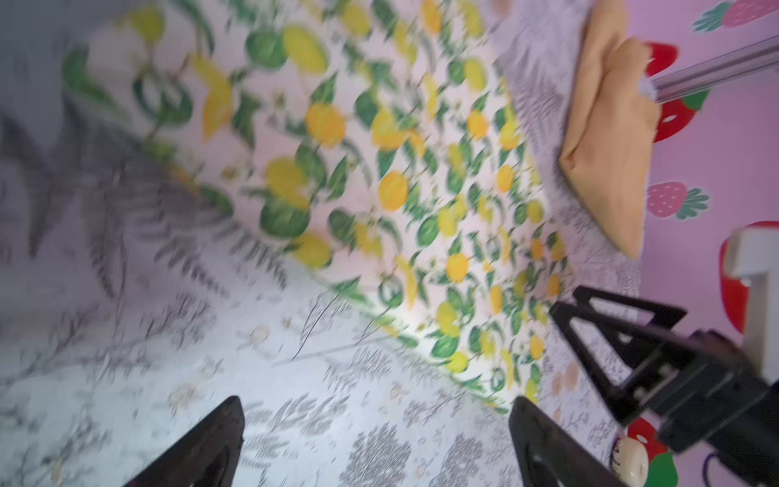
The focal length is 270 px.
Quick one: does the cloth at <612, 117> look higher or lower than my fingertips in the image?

Higher.

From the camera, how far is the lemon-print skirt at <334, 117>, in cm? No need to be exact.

15 cm.

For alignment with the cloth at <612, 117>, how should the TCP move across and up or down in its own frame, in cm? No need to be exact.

Right by 26 cm / up by 8 cm.

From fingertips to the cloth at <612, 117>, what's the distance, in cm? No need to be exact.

38 cm.

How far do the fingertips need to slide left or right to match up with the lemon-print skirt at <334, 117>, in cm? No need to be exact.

Left by 2 cm.

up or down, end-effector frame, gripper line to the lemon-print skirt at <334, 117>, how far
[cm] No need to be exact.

Up by 8 cm.

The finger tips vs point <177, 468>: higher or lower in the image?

Higher.

